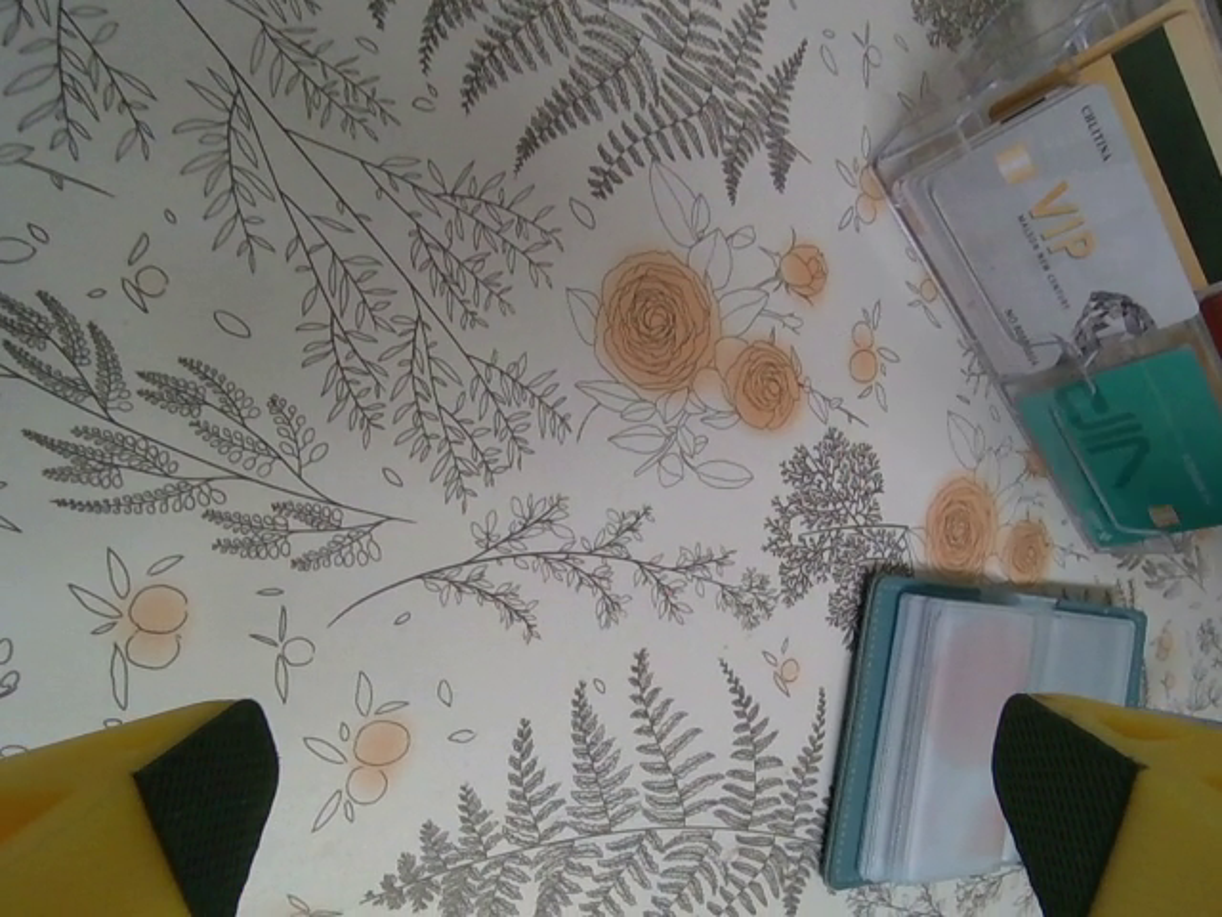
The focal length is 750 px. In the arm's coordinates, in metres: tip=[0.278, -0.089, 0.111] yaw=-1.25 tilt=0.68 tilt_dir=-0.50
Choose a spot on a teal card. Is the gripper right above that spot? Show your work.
Teal card: pixel (1131, 438)
Where the gripper would land: (423, 602)
Error right in the image: about 0.255 m
Error up in the image: about 0.037 m
Image right, in the arm's axes = (cos(yaw), sin(yaw)) = (cos(-1.25), sin(-1.25)) = (0.315, -0.949)
Image up, in the arm's axes = (-sin(yaw), cos(yaw)) = (0.949, 0.315)
Move = error right * image right + error up * image up = 0.255 * (0.315, -0.949) + 0.037 * (0.949, 0.315) = (0.115, -0.230) m
Goal = tip + move = (0.278, -0.089) + (0.115, -0.230) = (0.393, -0.319) m
Length of the move = sqrt(0.115^2 + (-0.230)^2) = 0.257 m
Lined up (within 0.02 m)? 0.257 >= 0.02, so no
